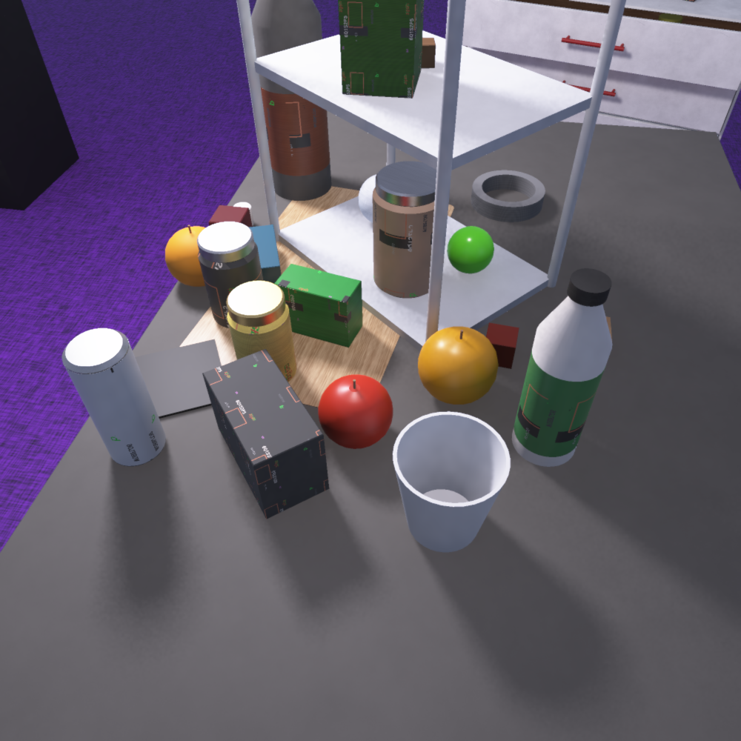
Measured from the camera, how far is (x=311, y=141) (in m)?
0.87

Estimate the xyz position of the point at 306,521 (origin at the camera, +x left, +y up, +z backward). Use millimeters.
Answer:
(56, -132, -553)

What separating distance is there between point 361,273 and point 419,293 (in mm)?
88

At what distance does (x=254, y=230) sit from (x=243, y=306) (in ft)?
0.80

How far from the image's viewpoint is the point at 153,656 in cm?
47.4

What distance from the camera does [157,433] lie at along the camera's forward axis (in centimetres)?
59.0

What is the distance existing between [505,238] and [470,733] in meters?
0.61

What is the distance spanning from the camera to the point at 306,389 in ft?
2.17

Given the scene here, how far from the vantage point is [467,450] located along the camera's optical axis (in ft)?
1.75

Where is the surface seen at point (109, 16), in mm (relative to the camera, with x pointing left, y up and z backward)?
(1601, 2169, -3858)

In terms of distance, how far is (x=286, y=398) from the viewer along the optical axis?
0.55 meters

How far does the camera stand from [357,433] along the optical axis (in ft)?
1.86

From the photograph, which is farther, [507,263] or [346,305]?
[507,263]

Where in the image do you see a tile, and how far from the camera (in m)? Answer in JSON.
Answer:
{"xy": [179, 376], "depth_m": 0.673}

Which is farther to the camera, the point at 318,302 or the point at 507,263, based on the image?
the point at 507,263

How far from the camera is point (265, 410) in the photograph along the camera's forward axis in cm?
53.7

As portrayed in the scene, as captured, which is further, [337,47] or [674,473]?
[337,47]

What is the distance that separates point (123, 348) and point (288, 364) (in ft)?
0.58

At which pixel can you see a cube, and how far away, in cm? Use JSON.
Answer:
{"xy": [503, 342], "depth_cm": 66.1}
